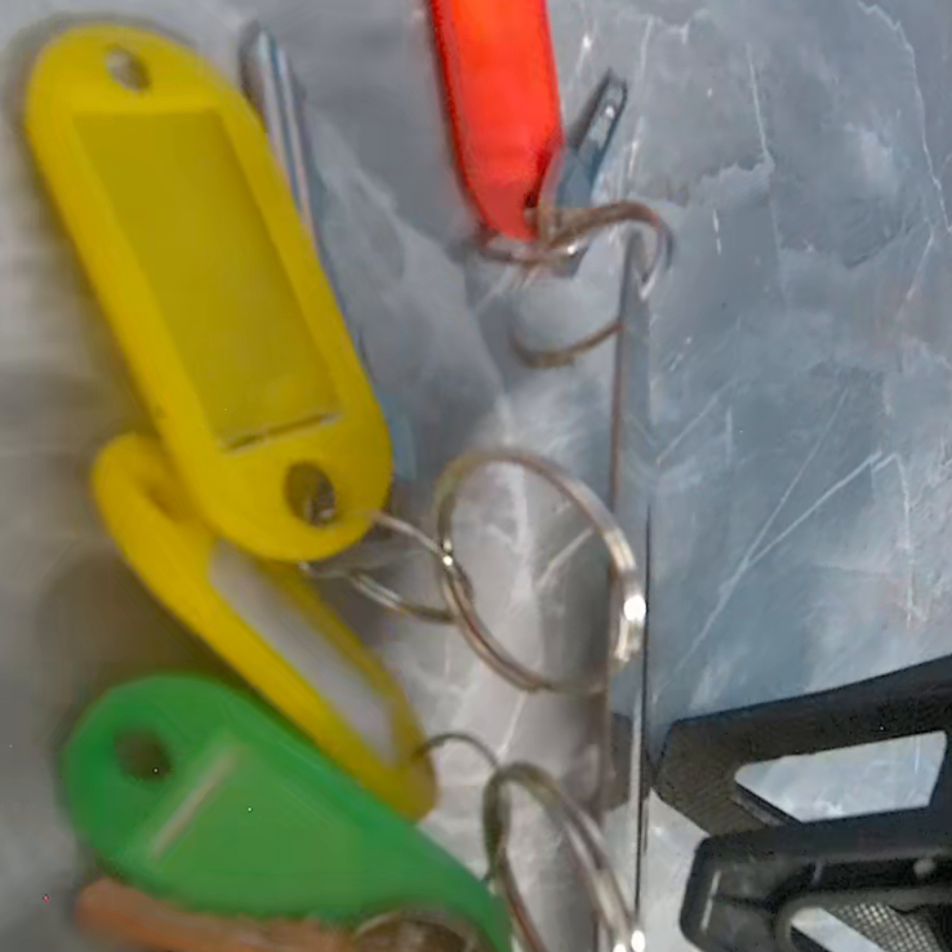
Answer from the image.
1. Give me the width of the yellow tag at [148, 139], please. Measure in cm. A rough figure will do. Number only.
2
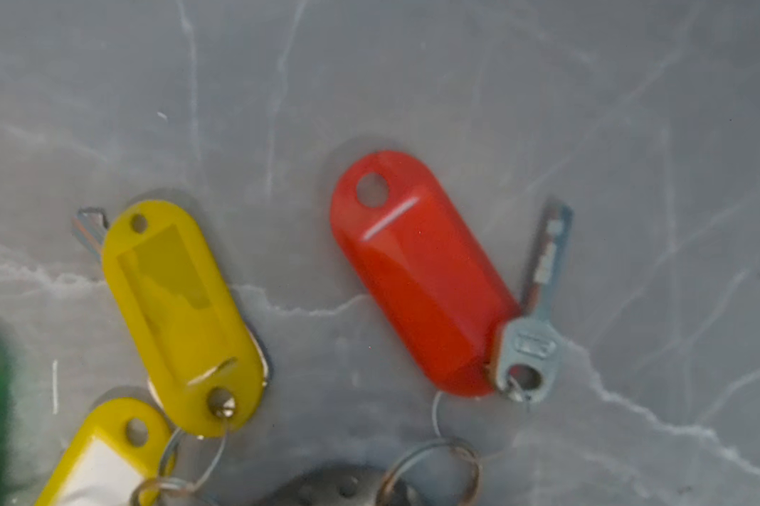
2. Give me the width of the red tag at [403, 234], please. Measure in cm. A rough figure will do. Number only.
2
